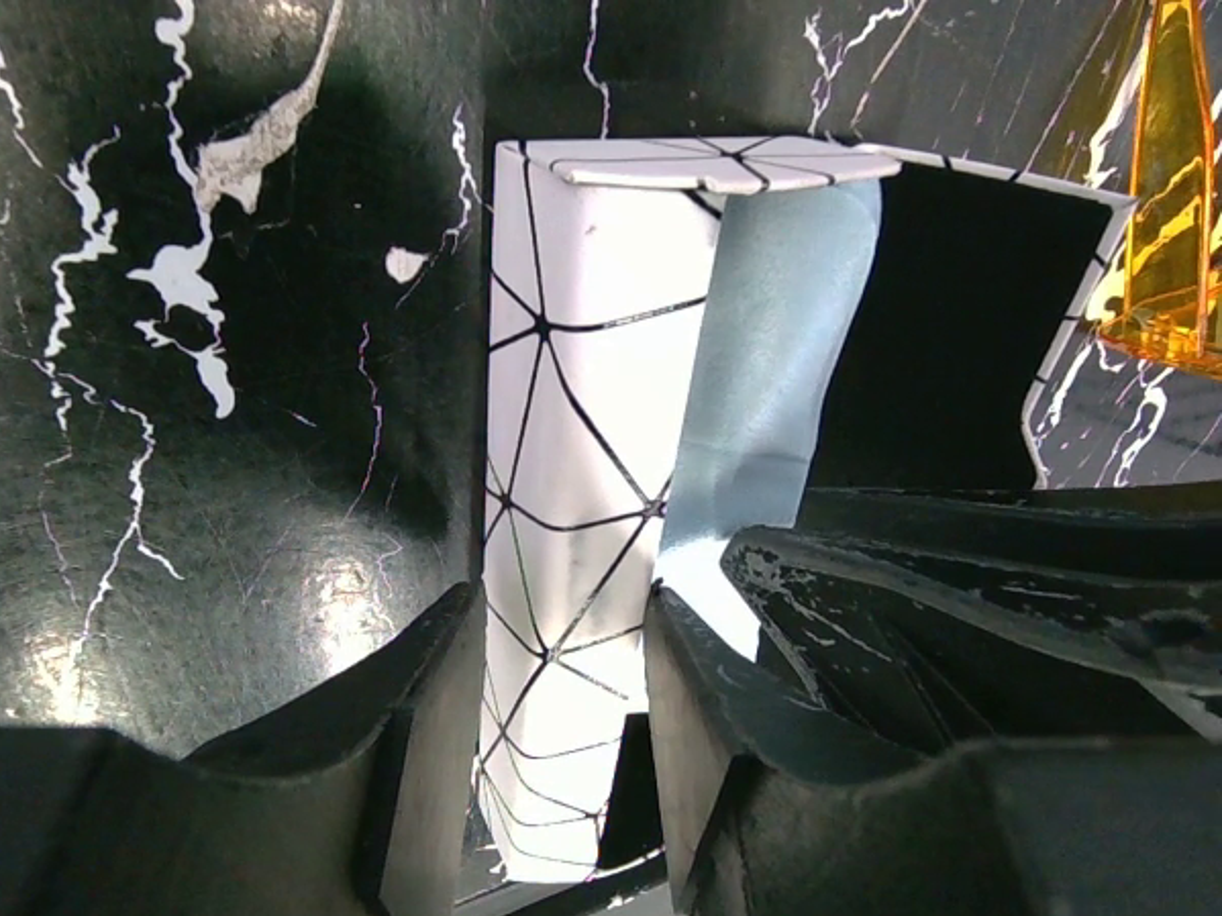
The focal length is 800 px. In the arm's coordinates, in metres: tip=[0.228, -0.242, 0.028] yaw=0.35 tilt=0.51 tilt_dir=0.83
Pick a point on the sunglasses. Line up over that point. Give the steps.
Sunglasses: pixel (1165, 225)
Where the gripper would land: (561, 600)
Gap right in the picture: about 0.163 m
Gap up in the picture: about 0.048 m
Picture right, in the arm's axes = (cos(yaw), sin(yaw)) = (cos(0.35), sin(0.35)) = (0.939, 0.343)
Picture up, in the arm's axes = (-sin(yaw), cos(yaw)) = (-0.343, 0.939)
Move = gap right * picture right + gap up * picture up = 0.163 * (0.939, 0.343) + 0.048 * (-0.343, 0.939) = (0.137, 0.101) m
Goal = tip + move = (0.228, -0.242) + (0.137, 0.101) = (0.365, -0.141) m
Length of the move = sqrt(0.137^2 + 0.101^2) = 0.170 m
Already lined up (within 0.02 m)? 0.170 >= 0.02, so no
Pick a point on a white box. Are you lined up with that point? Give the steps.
White box: pixel (570, 368)
Where the gripper would land: (561, 600)
Gap right in the picture: about -0.002 m
Gap up in the picture: about 0.052 m
Picture right, in the arm's axes = (cos(yaw), sin(yaw)) = (cos(0.35), sin(0.35)) = (0.939, 0.343)
Picture up, in the arm's axes = (-sin(yaw), cos(yaw)) = (-0.343, 0.939)
Move = gap right * picture right + gap up * picture up = -0.002 * (0.939, 0.343) + 0.052 * (-0.343, 0.939) = (-0.020, 0.048) m
Goal = tip + move = (0.228, -0.242) + (-0.020, 0.048) = (0.208, -0.194) m
Length of the move = sqrt((-0.020)^2 + 0.048^2) = 0.052 m
Lined up (within 0.02 m)? 0.052 >= 0.02, so no
